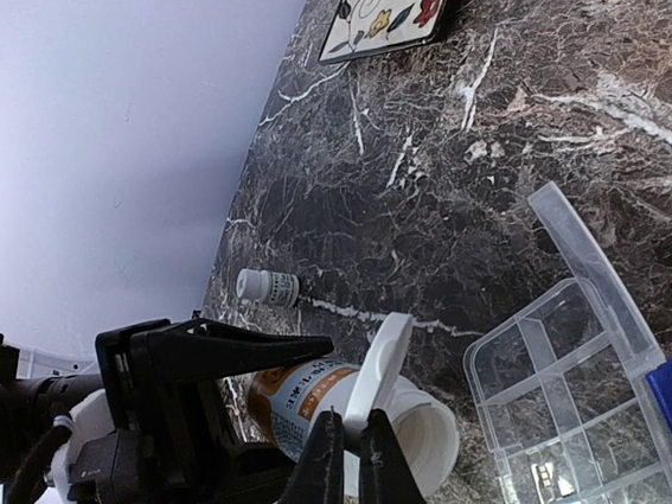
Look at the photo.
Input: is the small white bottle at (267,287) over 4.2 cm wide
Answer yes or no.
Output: no
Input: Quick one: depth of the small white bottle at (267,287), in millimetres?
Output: 334 mm or so.
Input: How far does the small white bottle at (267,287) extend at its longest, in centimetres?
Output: About 5.6 cm.
